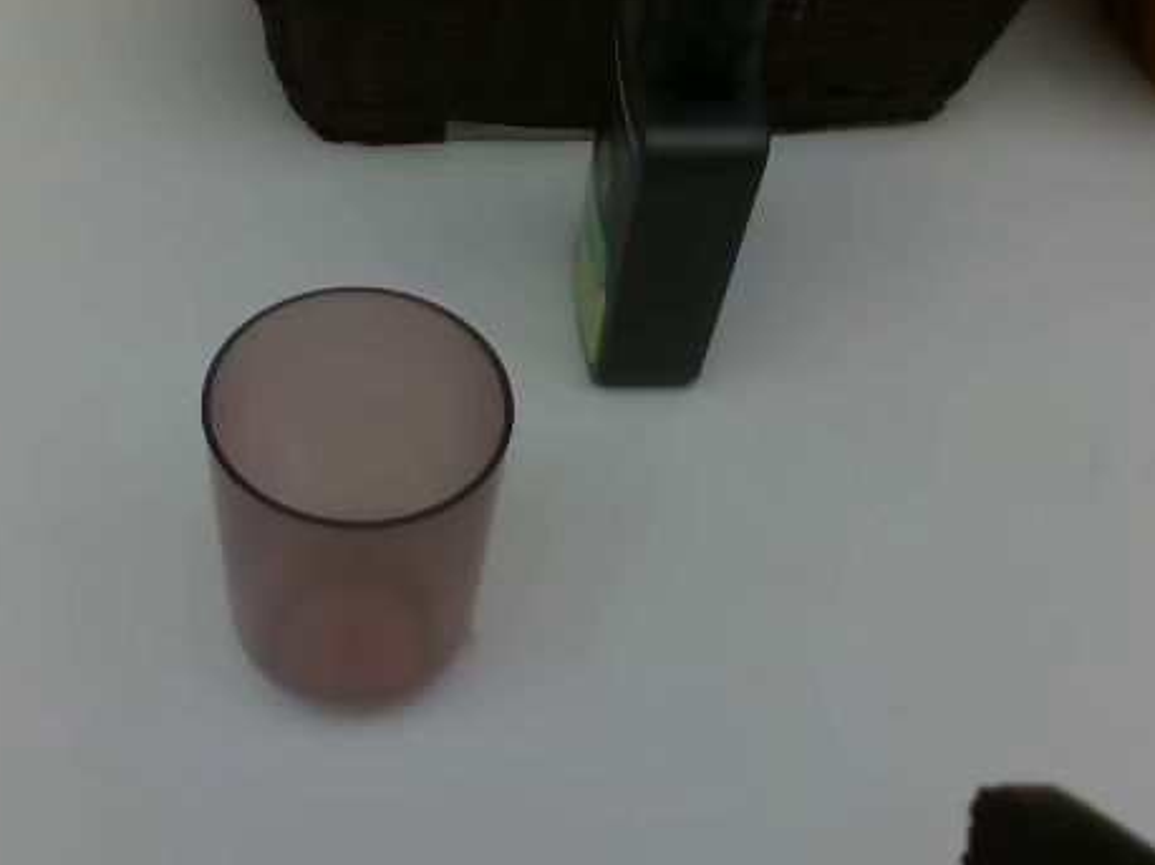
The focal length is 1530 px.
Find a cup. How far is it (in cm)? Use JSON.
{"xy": [356, 490], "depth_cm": 41.1}
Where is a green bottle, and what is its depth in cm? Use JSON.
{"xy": [677, 210], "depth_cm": 40.5}
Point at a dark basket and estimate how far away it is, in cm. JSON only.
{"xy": [429, 11], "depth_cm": 48.1}
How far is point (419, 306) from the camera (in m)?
0.364
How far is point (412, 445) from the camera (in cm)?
39.7
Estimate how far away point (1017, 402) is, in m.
0.484
